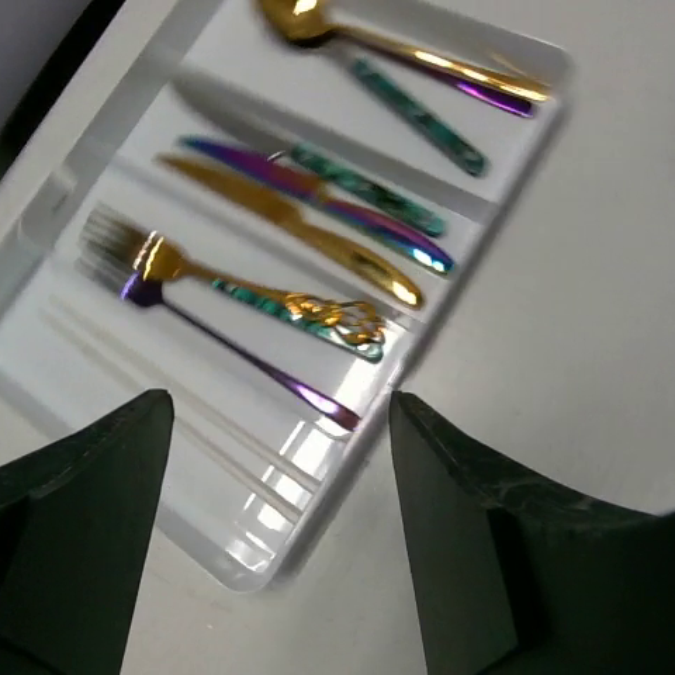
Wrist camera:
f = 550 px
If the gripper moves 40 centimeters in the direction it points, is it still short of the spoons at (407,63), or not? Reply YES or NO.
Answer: NO
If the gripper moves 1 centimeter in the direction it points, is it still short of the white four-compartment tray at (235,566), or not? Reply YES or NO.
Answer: YES
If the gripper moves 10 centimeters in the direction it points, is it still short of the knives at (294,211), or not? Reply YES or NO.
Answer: YES
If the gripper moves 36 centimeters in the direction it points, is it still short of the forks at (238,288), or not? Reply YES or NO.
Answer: NO
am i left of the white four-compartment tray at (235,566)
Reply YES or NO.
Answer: NO
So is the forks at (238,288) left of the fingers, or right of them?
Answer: Left
